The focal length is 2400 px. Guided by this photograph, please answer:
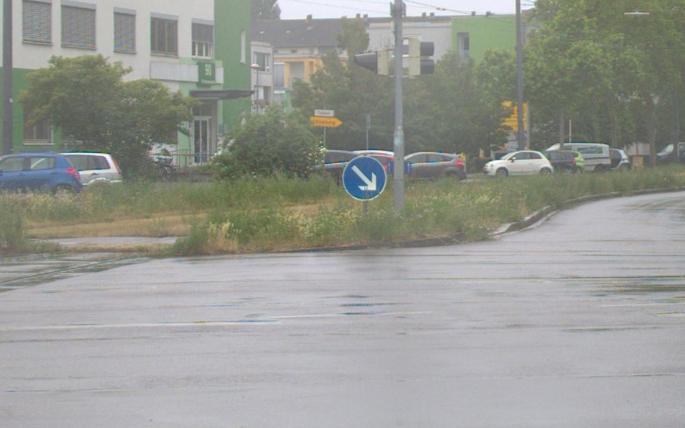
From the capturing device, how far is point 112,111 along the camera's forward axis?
73.9m

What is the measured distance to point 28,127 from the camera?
254 feet

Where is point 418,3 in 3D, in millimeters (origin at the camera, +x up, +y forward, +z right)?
(3121, 35744, 1131)

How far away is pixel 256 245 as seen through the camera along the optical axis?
101 feet

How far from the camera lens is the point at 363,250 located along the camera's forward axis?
3095cm

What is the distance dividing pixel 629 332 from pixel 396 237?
13864 millimetres

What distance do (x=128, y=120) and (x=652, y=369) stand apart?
196ft

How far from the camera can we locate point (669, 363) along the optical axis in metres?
15.5

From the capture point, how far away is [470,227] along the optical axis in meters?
33.5

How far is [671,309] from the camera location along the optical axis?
20013 mm

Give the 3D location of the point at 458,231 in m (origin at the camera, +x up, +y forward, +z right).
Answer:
(-0.24, 32.81, 1.58)

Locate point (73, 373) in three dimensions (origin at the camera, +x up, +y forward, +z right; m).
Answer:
(-1.00, 15.27, -1.69)

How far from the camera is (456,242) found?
3236 cm

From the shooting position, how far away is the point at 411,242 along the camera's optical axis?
104 ft
